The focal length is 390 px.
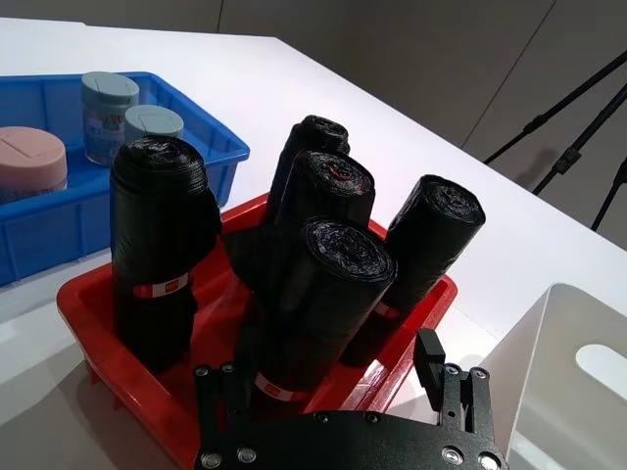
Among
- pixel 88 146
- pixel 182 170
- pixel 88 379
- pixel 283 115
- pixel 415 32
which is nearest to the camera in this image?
pixel 182 170

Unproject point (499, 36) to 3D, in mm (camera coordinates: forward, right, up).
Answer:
(2191, 1057, 1157)

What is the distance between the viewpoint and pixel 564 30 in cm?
208.0

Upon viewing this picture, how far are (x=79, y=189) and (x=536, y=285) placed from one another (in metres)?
0.593

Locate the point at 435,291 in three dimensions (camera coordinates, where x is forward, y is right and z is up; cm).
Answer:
(33.8, 10.6, -4.7)

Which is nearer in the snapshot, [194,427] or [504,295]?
[194,427]

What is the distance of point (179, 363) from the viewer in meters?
0.276

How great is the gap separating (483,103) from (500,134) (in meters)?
0.239

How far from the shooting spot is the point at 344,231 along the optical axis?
173mm

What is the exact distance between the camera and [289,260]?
0.552 feet

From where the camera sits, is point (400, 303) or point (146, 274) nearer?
point (146, 274)

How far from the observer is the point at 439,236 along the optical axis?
0.747ft

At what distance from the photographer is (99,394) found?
25.5 centimetres

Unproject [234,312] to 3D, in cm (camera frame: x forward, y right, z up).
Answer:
(32.0, -6.7, -6.2)

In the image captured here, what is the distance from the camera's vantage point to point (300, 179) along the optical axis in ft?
0.676

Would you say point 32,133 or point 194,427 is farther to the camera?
point 32,133

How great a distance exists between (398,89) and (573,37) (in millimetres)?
997

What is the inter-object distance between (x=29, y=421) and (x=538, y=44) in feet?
8.816

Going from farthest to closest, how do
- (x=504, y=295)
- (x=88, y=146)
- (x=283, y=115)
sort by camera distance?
(x=283, y=115) → (x=504, y=295) → (x=88, y=146)

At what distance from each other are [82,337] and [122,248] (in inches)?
2.18

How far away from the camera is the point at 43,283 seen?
29.3 cm

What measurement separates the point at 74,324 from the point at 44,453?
0.291 ft

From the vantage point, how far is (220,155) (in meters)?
0.380
